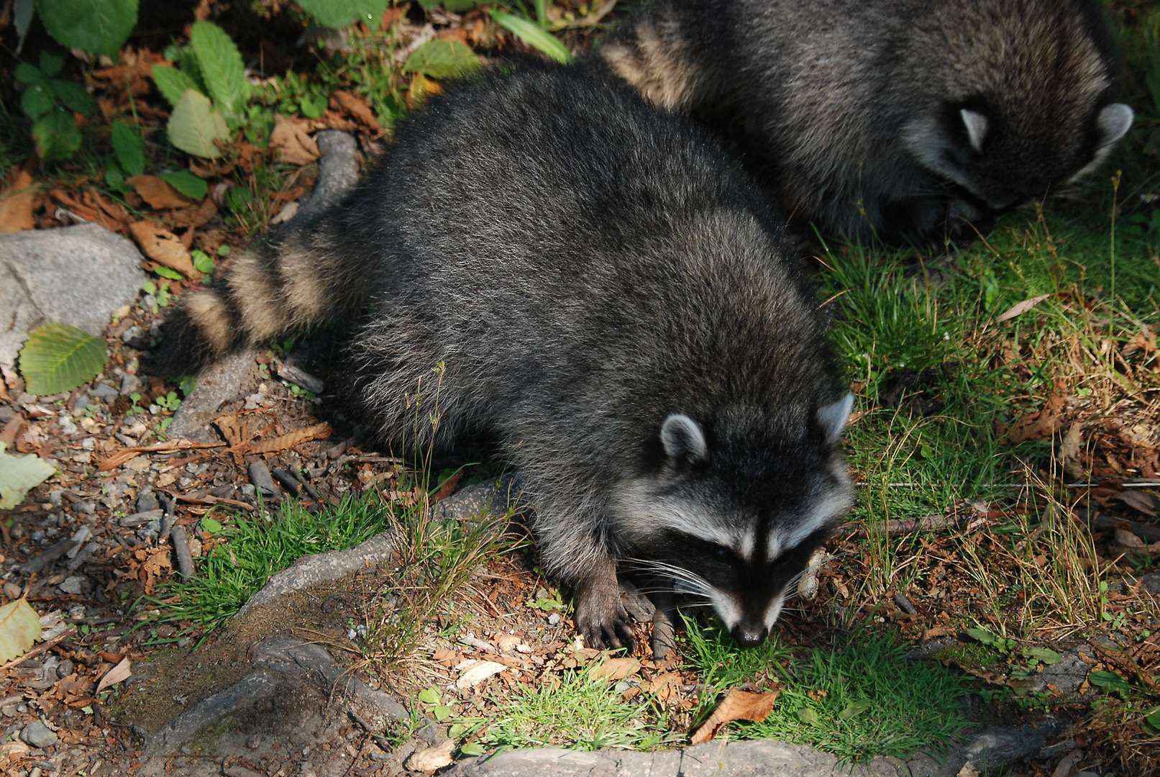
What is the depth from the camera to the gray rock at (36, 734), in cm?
245.9
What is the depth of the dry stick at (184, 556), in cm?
296.5
